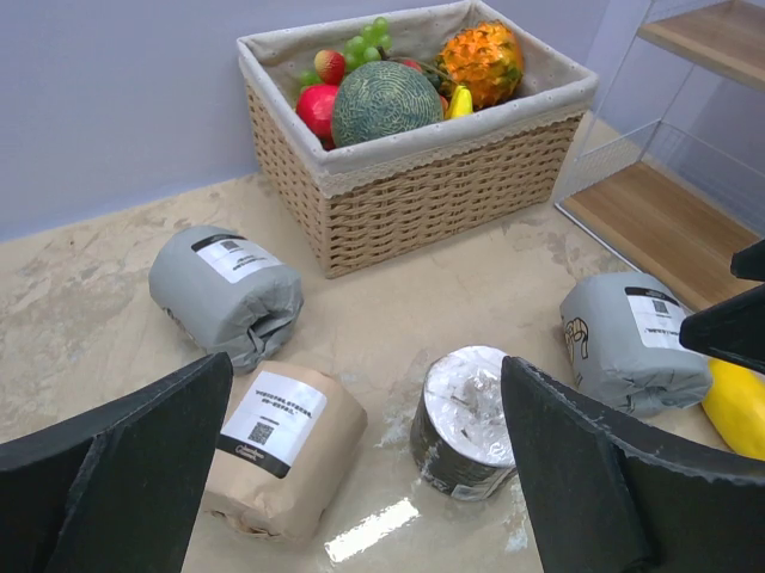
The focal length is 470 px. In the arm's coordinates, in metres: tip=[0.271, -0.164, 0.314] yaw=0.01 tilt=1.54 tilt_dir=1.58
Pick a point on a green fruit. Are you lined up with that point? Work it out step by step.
Green fruit: pixel (386, 98)
Going straight down, the gripper lands at: (360, 555)
Error right in the image: about 0.012 m
Error up in the image: about 0.355 m
Image right, in the arm's axes = (cos(yaw), sin(yaw)) = (cos(0.01), sin(0.01)) = (1.000, 0.010)
Image up, in the arm's axes = (-sin(yaw), cos(yaw)) = (-0.010, 1.000)
Move = error right * image right + error up * image up = 0.012 * (1.000, 0.010) + 0.355 * (-0.010, 1.000) = (0.008, 0.355) m
New position = tip + move = (0.271, -0.164) + (0.008, 0.355) = (0.279, 0.191) m
Distance to move = sqrt(0.008^2 + 0.355^2) = 0.355 m
Lined up (within 0.02 m)? 0.355 >= 0.02, so no
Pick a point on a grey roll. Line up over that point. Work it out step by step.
Grey roll: pixel (224, 289)
Going straight down, the gripper lands at: (360, 555)
Error right in the image: about -0.128 m
Error up in the image: about 0.190 m
Image right, in the arm's axes = (cos(yaw), sin(yaw)) = (cos(0.01), sin(0.01)) = (1.000, 0.010)
Image up, in the arm's axes = (-sin(yaw), cos(yaw)) = (-0.010, 1.000)
Move = error right * image right + error up * image up = -0.128 * (1.000, 0.010) + 0.190 * (-0.010, 1.000) = (-0.130, 0.189) m
New position = tip + move = (0.271, -0.164) + (-0.130, 0.189) = (0.141, 0.025) m
Distance to move = sqrt((-0.130)^2 + 0.189^2) = 0.229 m
Lined up before moving (within 0.02 m)? 0.229 >= 0.02, so no
